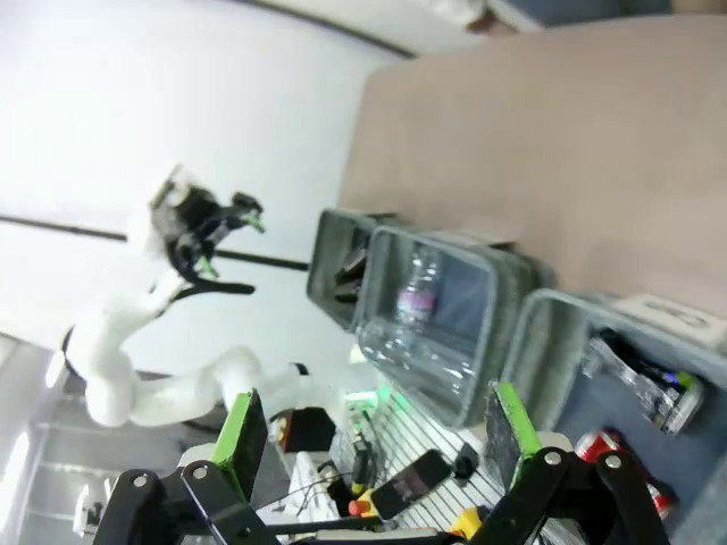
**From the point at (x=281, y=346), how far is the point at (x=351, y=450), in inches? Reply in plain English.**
The straight-line distance between the point at (x=281, y=346) and the point at (x=351, y=450) is 31.5 in.

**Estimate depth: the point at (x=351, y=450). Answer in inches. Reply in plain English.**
The scene depth at the point at (x=351, y=450) is 44.1 in.

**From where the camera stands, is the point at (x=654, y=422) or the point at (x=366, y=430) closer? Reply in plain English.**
Of the point at (x=654, y=422) and the point at (x=366, y=430), nearest the camera position is the point at (x=654, y=422).

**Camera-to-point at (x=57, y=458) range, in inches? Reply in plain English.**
As far as I can tell, the point at (x=57, y=458) is 103.1 in from the camera.

